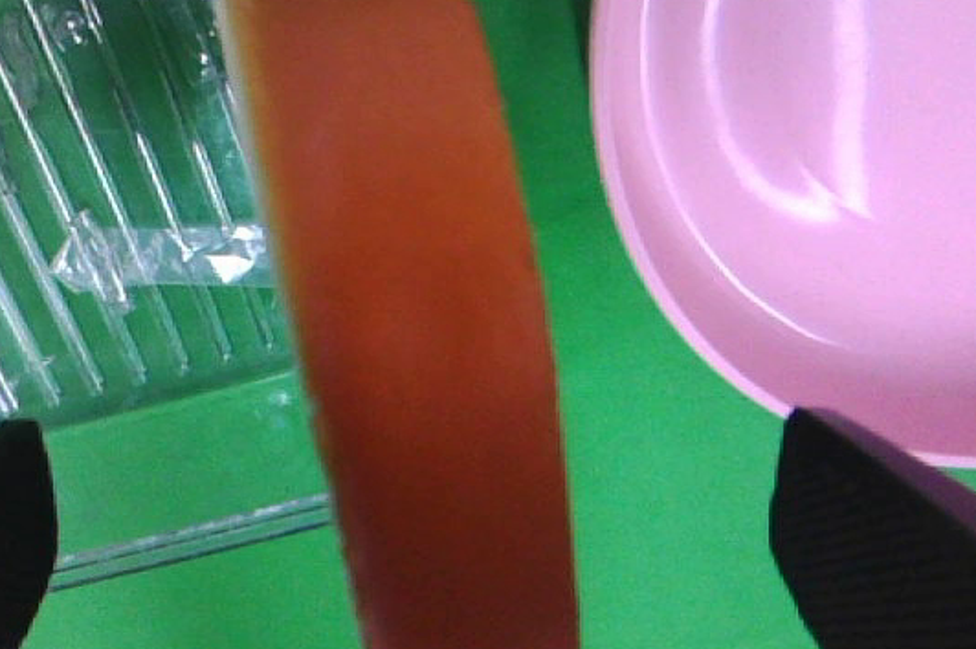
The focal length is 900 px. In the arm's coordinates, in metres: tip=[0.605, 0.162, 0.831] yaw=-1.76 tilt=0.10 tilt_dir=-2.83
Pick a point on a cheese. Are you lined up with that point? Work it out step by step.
Cheese: at (369, 105)
Spot straight below the gripper: (387, 196)
Offset right in the image ~ -0.007 m
Offset up in the image ~ 0.059 m
Image right, in the arm's axes = (cos(yaw), sin(yaw)) = (cos(-1.76), sin(-1.76)) = (-0.188, -0.982)
Image up, in the arm's axes = (-sin(yaw), cos(yaw)) = (0.982, -0.188)
Move = offset right * image right + offset up * image up = -0.007 * (-0.188, -0.982) + 0.059 * (0.982, -0.188) = (0.059, -0.004) m
Target = tip + move = (0.605, 0.162) + (0.059, -0.004) = (0.664, 0.158) m
Length of the move = sqrt(0.059**2 + (-0.004)**2) = 0.059 m
Lined up (within 0.02 m)? 0.059 >= 0.02, so no
